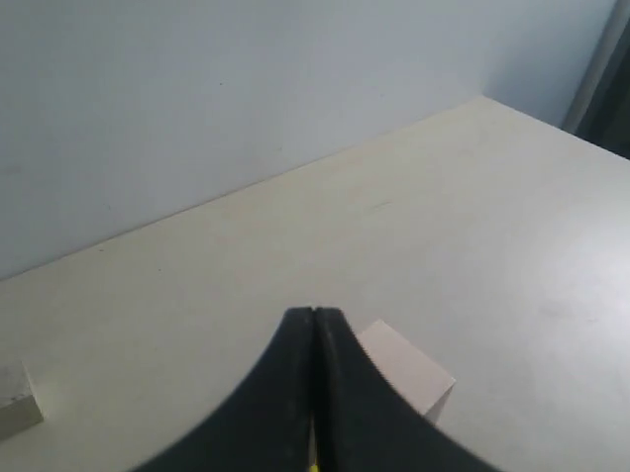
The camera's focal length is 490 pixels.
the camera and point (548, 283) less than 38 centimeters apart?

no

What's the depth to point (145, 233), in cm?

about 61.5 centimeters

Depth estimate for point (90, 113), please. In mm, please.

about 486 millimeters

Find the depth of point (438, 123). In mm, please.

about 914 millimeters

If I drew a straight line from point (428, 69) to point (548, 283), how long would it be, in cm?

about 40.8 centimeters

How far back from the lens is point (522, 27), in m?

about 0.938 meters

